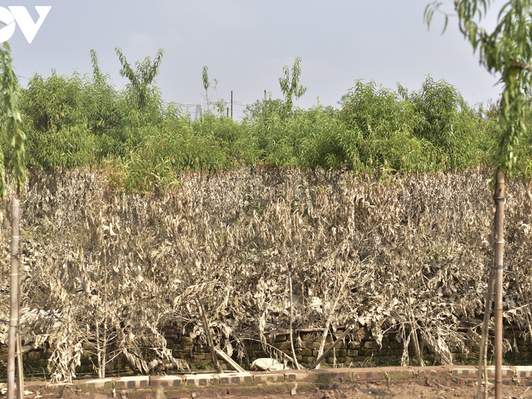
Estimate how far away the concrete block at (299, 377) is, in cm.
502.3
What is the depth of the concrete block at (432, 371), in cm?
509.0
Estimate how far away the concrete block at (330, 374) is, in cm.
503.1
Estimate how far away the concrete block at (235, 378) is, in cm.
500.4
